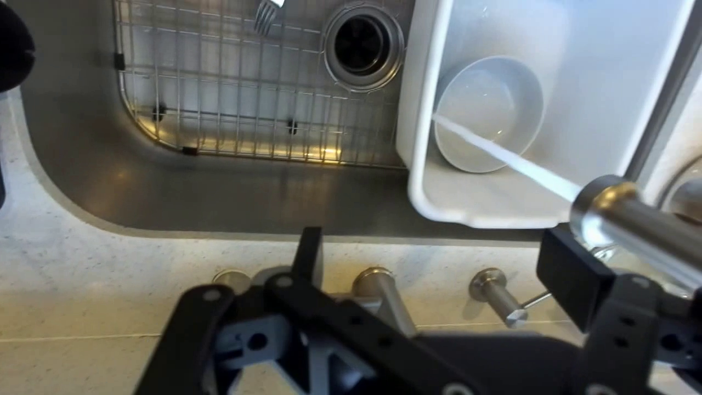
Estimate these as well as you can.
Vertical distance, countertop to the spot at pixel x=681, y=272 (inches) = 10
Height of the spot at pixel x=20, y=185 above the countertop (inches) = 0
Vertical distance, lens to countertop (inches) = 15
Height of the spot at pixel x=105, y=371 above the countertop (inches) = 2
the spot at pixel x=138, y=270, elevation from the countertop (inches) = 0
